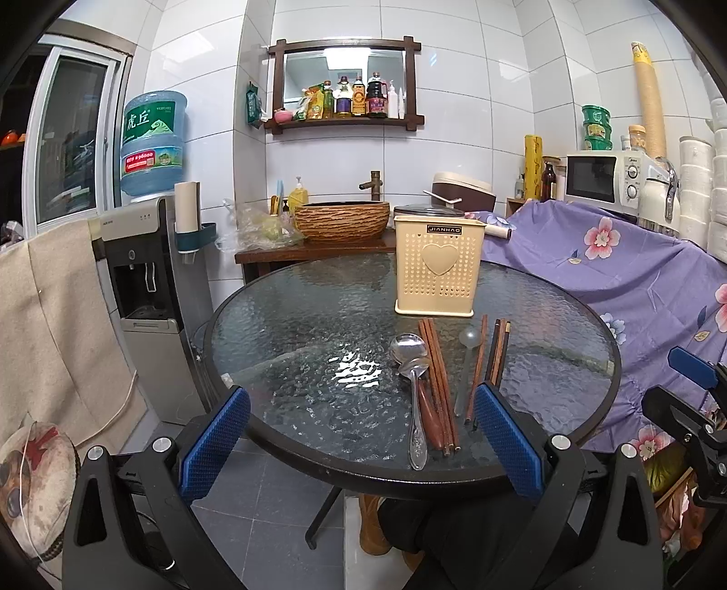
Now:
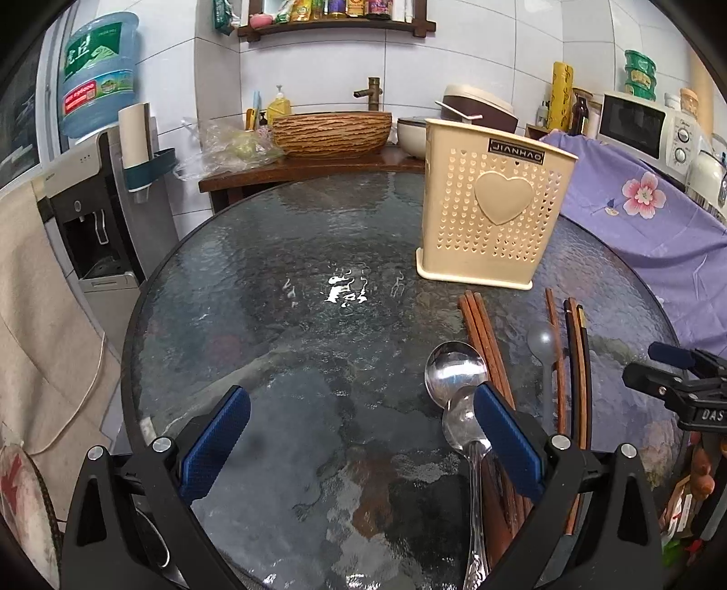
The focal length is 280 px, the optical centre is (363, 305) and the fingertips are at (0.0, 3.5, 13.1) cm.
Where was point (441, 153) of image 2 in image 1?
[401, 237]
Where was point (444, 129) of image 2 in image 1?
[400, 224]
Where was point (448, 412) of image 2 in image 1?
[403, 367]
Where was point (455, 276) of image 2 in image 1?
[417, 311]
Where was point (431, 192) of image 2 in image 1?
[398, 261]
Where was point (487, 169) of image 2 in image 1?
[427, 242]
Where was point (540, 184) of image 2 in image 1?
[462, 246]
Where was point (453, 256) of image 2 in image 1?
[414, 298]
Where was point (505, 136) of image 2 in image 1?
[437, 221]
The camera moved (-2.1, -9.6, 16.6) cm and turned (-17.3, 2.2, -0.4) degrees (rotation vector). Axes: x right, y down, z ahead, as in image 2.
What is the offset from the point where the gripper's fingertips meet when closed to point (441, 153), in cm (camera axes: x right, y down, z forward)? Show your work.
Match in image 1: (401, 237)
Lens distortion: too large to triangulate
Estimated depth ≈ 19.7 cm
Right of the camera ≈ 6.4 cm
Down from the camera ≈ -12.4 cm
Offset = (right, down, depth) − fingertips = (6.4, -12.4, 19.7) − (0.0, 3.5, 13.1) = (6.4, -15.9, 6.6) cm
Between the fingers? no
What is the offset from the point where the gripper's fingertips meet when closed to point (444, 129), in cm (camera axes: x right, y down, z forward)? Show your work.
Match in image 1: (400, 224)
Lens distortion: too large to triangulate
Estimated depth ≈ 18.2 cm
Right of the camera ≈ 6.4 cm
Down from the camera ≈ -13.9 cm
Offset = (right, down, depth) − fingertips = (6.4, -13.9, 18.2) − (0.0, 3.5, 13.1) = (6.4, -17.4, 5.1) cm
Between the fingers? no
